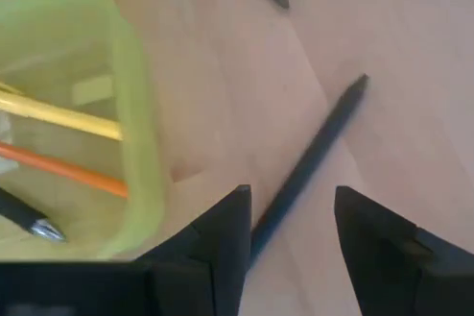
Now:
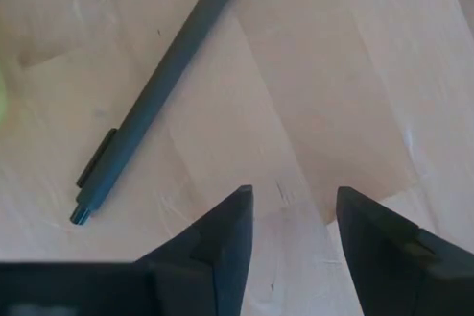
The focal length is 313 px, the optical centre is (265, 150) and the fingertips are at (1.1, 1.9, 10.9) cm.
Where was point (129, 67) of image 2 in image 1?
[256, 185]
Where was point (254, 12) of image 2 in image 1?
[362, 141]
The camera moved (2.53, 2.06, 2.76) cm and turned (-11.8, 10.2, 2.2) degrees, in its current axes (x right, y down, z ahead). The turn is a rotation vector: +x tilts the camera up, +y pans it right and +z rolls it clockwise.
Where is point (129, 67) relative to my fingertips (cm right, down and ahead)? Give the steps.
Same point in image 1: (256, 185)
Lens distortion: small
With the camera's turn undone = (256, 185) rotated by (11.8, -10.2, -2.2) degrees = (199, 122)
Parallax in x = 199 − 129 = 70 px
Pixels from centre = 199 − 265 = -66 px
Depth = (focal length × move right − pixels from centre × move ahead) / parallax = (313 × 2.53 − (-66) × 2.76) / 70 = (791.89 − (-182.16)) / 70 = 974.05 / 70 = 13.9 cm
Right of the camera = (x − centre x) × depth / focal length = (129 − 265) × 13.9 / 313 = -6.0 cm
Down from the camera = (y − centre y) × depth / focal length = (67 − 150) × 13.9 / 313 = -3.7 cm
From the fingertips = (right, down, depth) − fingertips = (-6.0, -3.7, 13.9) − (1.1, 1.9, 10.9) = (-7.1, -5.6, 3.0) cm
Would closing now pinch that exact spot? no
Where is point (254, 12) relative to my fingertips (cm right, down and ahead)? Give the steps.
Same point in image 1: (362, 141)
Lens distortion: small
With the camera's turn undone = (362, 141) rotated by (11.8, -10.2, -2.2) degrees = (304, 74)
Parallax in y = 74 − 12 = 62 px
Pixels from centre = 74 − 150 = -76 px
Depth = (focal length × move down − pixels from centre × move ahead) / parallax = (313 × 2.06 − (-76) × 2.76) / 62 = (644.78 − (-209.76)) / 62 = 854.54 / 62 = 13.8 cm
Right of the camera = (x − centre x) × depth / focal length = (254 − 265) × 13.8 / 313 = -0.5 cm
Down from the camera = (y − centre y) × depth / focal length = (12 − 150) × 13.8 / 313 = -6.1 cm
From the fingertips = (right, down, depth) − fingertips = (-0.5, -6.1, 13.8) − (1.1, 1.9, 10.9) = (-1.6, -8.0, 2.9) cm
Would closing now pinch that exact spot? no
